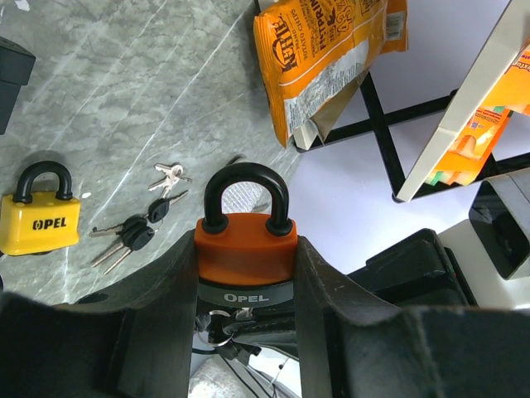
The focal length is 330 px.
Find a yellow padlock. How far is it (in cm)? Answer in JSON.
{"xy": [39, 221], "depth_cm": 21.7}
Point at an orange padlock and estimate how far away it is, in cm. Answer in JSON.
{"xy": [245, 249], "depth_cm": 12.5}
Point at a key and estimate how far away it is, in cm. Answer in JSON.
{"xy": [159, 209], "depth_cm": 35.8}
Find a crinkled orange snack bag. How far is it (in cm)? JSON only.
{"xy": [315, 45], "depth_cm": 34.5}
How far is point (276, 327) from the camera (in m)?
0.183
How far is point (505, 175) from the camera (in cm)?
15.5
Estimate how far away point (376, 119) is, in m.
0.605
